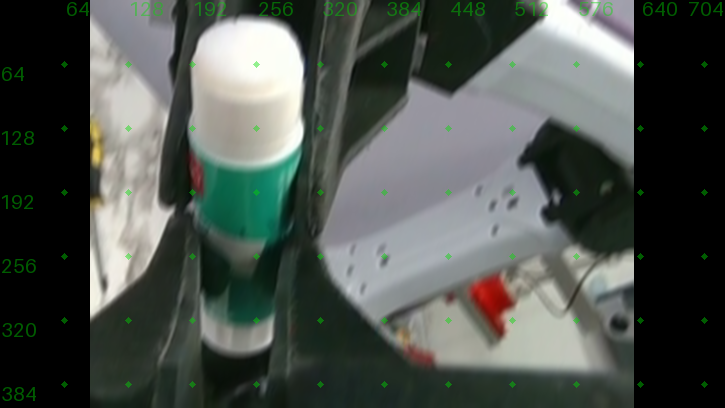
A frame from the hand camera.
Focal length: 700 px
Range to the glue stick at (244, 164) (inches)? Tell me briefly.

Estimated at 4 inches.

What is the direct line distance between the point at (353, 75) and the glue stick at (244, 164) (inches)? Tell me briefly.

~3 inches

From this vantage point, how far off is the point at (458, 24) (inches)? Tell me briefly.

I'd say 11 inches.

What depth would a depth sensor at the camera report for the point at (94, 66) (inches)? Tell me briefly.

Around 27 inches.

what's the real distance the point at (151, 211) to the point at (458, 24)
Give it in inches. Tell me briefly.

They're about 18 inches apart.

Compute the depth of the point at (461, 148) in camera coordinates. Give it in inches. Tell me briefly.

34 inches.

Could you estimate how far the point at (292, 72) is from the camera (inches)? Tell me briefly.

Looks like 4 inches.

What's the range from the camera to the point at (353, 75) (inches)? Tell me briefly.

Somewhere near 7 inches.

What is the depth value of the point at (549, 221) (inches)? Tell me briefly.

Roughly 20 inches from the viewpoint.

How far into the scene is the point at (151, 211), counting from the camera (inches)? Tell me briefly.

It's 26 inches away.

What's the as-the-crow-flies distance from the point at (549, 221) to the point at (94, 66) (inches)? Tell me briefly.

18 inches

